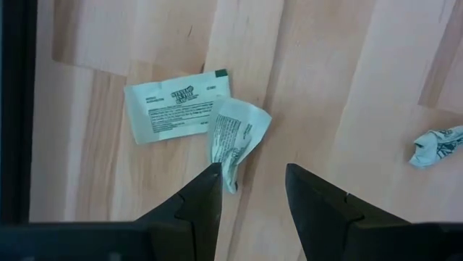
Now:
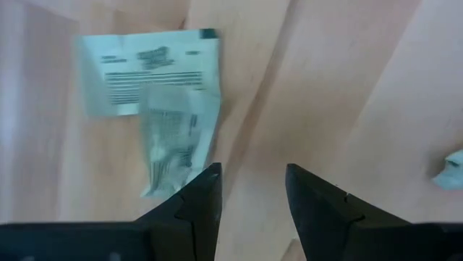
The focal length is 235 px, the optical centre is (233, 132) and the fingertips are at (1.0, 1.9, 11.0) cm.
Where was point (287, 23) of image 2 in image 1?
[276, 59]
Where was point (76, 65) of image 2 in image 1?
[126, 107]
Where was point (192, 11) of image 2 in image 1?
[208, 59]
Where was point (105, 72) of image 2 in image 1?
[148, 109]
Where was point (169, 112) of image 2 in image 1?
[196, 134]
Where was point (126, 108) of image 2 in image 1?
[165, 134]
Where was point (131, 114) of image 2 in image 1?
[169, 138]
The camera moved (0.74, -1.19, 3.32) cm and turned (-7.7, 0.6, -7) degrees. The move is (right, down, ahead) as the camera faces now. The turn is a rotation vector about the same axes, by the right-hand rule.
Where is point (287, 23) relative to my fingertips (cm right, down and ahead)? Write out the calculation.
In image 1: (276, 59)
Lens distortion: small
With the camera's turn undone = (276, 59) rotated by (7.7, -0.6, 7) degrees = (287, 29)
Shift in y = 29 - 23 = 6 px, too small to triangulate
Depth ~ 9.7 cm
Right of the camera = (x - centre x) * depth / focal length = (287 - 233) * 9.7 / 235 = 2.2 cm
Down from the camera = (y - centre y) * depth / focal length = (23 - 132) * 9.7 / 235 = -4.5 cm
Offset = (right, down, depth) - fingertips = (2.2, -4.5, 9.7) - (1.0, 1.9, 11.0) = (1.2, -6.4, -1.3) cm
Between the fingers? no
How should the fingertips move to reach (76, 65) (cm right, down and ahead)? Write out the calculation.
In image 1: (126, 107)
Lens distortion: small
With the camera's turn undone = (126, 107) rotated by (7.7, -0.6, 7) degrees = (126, 61)
Shift in x = 126 - 76 = 50 px
Pixels from centre = 126 - 233 = -107 px
Depth = (focal length * move right - pixels from centre * move ahead) / shift = (235 * 0.74 - (-107) * 3.32) / 50 = (173.9 - (-355.24)) / 50 = 529.14 / 50 = 10.6 cm
Right of the camera = (x - centre x) * depth / focal length = (76 - 233) * 10.6 / 235 = -7.1 cm
Down from the camera = (y - centre y) * depth / focal length = (65 - 132) * 10.6 / 235 = -3.0 cm
Offset = (right, down, depth) - fingertips = (-7.1, -3.0, 10.6) - (1.0, 1.9, 11.0) = (-8.1, -4.9, -0.4) cm
Between the fingers? no
